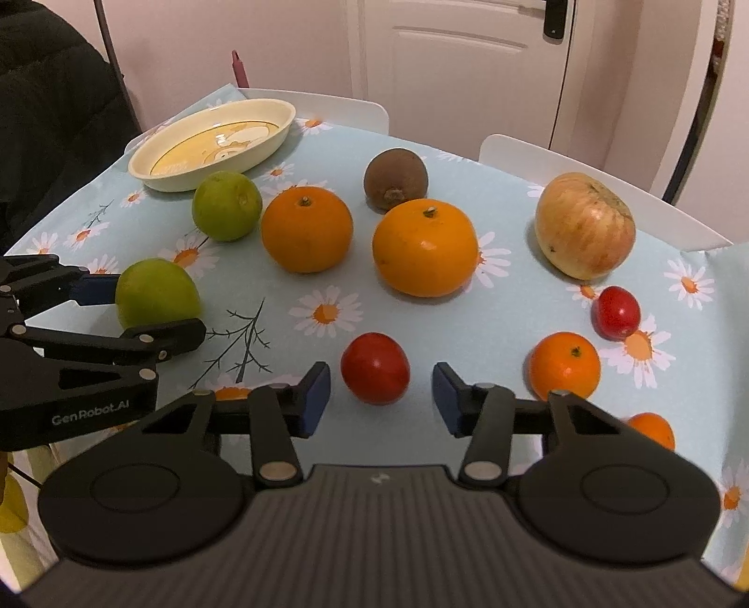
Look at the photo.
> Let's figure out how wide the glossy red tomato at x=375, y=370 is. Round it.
Probably around 3 centimetres.
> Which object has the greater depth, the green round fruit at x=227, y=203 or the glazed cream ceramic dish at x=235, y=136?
The glazed cream ceramic dish, I'd say.
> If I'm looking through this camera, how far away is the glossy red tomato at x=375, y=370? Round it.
Close to 15 centimetres.
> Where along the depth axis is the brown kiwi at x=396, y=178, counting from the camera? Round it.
Its depth is about 24 centimetres.
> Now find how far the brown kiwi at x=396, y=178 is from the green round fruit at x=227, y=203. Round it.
It comes to 12 centimetres.
